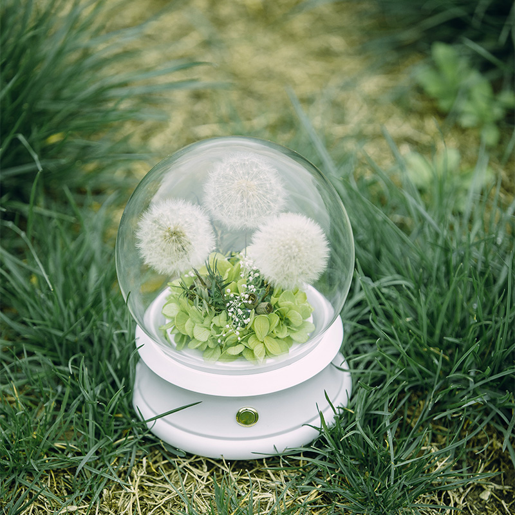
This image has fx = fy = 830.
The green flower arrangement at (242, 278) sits 15.0 in from the camera.
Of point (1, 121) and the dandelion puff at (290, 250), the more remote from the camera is point (1, 121).
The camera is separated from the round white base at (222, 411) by 14.9 in.
